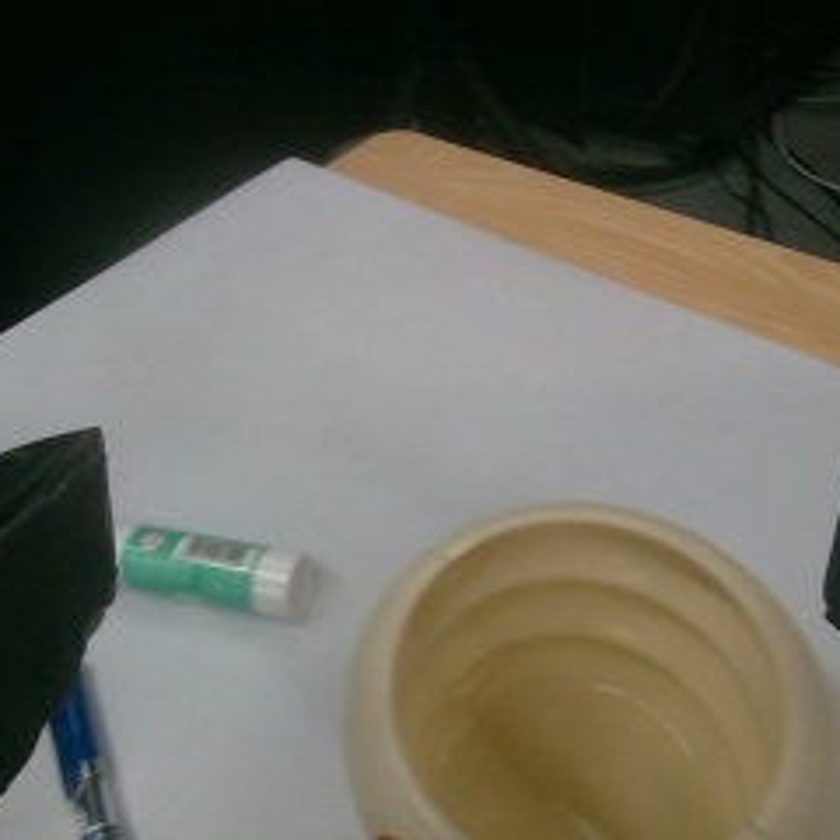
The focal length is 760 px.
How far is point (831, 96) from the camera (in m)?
1.677
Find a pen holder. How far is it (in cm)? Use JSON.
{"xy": [652, 677], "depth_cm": 21.1}
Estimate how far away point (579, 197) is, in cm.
48.7
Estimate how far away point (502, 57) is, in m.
1.392
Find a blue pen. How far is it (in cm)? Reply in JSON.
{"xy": [85, 775], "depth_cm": 25.2}
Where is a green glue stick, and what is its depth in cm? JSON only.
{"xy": [246, 575], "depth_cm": 27.8}
